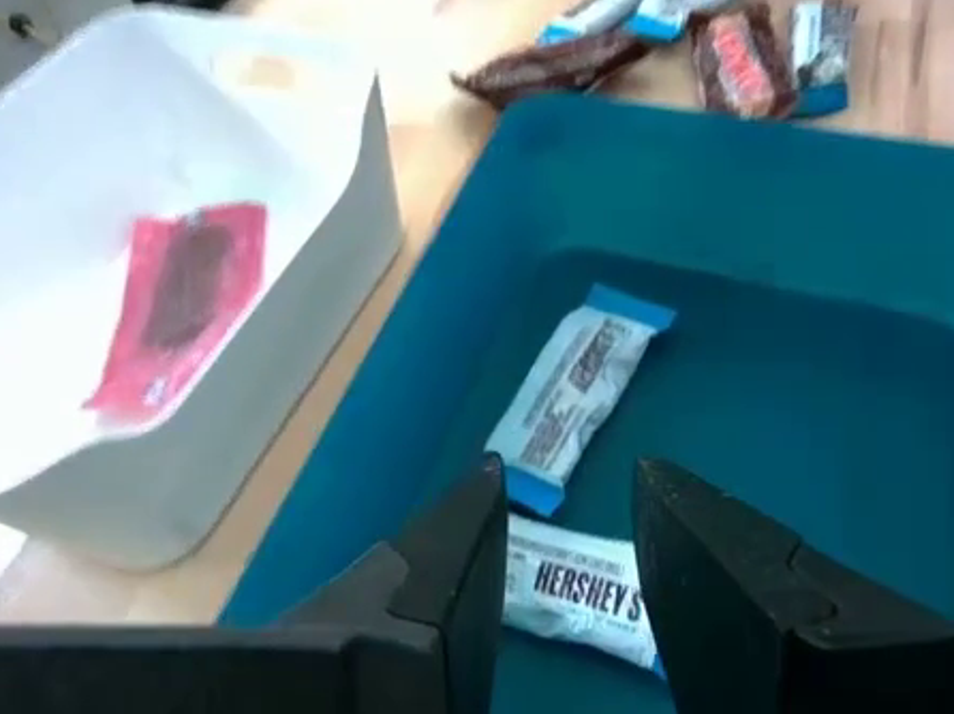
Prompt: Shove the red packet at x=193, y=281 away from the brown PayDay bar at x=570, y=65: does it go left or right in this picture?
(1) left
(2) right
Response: 1

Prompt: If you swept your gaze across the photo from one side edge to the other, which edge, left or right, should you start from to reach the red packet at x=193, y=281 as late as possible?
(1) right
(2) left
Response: 1

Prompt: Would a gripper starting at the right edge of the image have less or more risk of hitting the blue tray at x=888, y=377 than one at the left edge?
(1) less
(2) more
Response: 2

